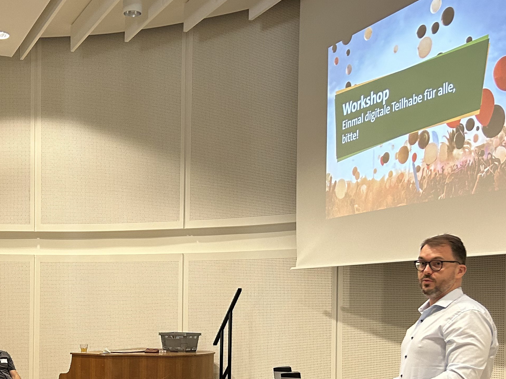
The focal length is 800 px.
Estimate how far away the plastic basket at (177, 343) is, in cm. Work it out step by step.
Edge pixels: (159, 335), (200, 335)
Real span: about 39.4 cm
Span in pixels = 200 - 159 = 41 px
Distance from the camera = focal length * real span / span in pixels = 800 * 39.4 / 41 = 768.8 cm
